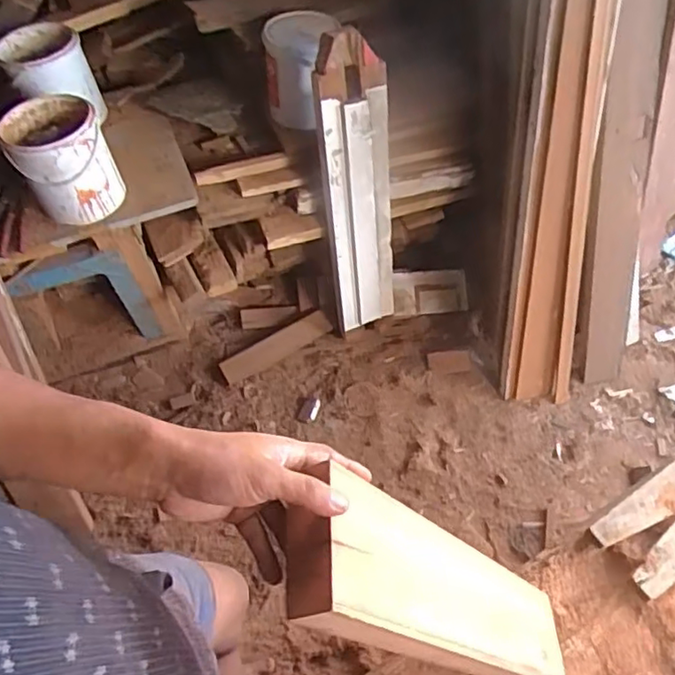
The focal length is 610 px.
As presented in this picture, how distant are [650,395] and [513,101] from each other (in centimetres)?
86.1

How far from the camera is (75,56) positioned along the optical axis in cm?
135.0

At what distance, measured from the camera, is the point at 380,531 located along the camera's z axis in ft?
1.614

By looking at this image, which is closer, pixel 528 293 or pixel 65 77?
pixel 65 77

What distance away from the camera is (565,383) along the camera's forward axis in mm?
1652

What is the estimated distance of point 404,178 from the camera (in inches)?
63.18

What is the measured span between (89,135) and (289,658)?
115.6cm

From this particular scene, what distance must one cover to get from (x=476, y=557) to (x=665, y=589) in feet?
1.191

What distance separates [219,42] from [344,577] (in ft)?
4.817

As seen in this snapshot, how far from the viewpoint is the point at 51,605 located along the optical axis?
1.085ft

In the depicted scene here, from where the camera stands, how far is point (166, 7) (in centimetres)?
165.4

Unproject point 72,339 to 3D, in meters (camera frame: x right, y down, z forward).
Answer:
(-0.696, 0.006, 1.615)

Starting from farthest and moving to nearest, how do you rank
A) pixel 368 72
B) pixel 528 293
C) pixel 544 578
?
pixel 528 293
pixel 368 72
pixel 544 578

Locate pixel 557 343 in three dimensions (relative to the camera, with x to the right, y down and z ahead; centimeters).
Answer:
(58.3, 1.6, 162.3)

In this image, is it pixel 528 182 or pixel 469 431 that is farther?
pixel 469 431

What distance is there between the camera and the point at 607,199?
1449 millimetres

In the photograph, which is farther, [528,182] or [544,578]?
[528,182]

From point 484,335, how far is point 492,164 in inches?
17.95

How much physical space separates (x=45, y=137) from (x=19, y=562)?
3.623 feet

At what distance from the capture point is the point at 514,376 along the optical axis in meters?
1.631

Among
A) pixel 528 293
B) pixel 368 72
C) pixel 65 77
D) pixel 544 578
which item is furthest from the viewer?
pixel 528 293

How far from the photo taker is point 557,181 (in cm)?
142.7

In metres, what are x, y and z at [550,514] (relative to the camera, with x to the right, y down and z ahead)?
(0.517, 0.429, 1.478)
